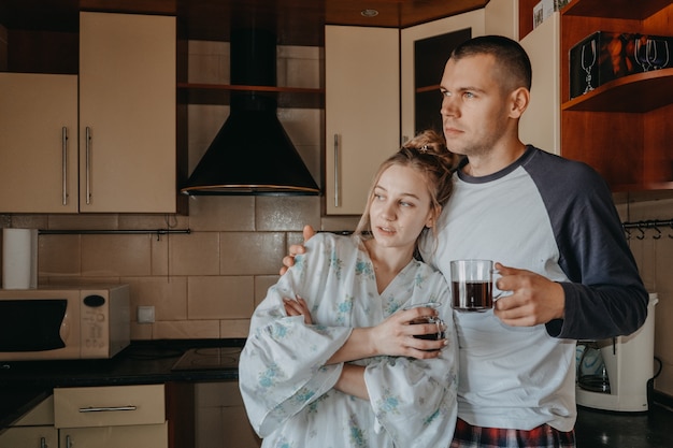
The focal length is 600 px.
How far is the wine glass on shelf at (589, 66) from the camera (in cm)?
188.0
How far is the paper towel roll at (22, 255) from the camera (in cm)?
263.9
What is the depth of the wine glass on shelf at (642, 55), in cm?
185.6
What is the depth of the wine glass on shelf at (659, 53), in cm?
185.6
